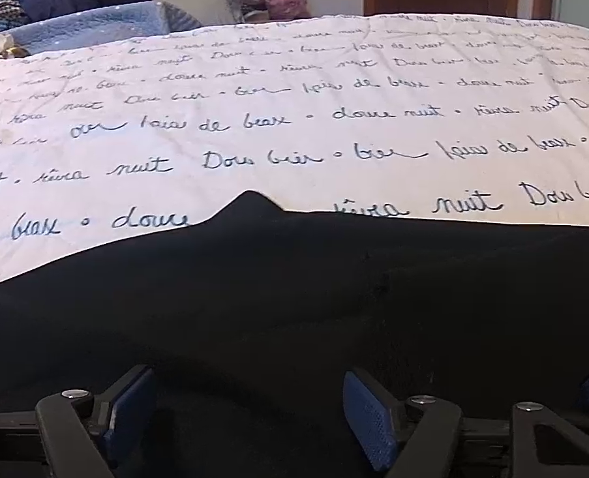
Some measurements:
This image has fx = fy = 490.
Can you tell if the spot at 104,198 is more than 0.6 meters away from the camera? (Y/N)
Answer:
N.
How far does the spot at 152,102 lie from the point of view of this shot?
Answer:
Approx. 40.6 centimeters.
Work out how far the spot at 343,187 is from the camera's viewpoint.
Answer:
Approx. 28.4 centimeters.
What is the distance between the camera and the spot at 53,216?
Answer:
Approx. 27.0 centimeters.
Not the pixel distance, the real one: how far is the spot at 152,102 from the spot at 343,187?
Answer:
Approx. 21.6 centimeters.
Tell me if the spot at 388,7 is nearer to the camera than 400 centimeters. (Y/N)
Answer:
Y.
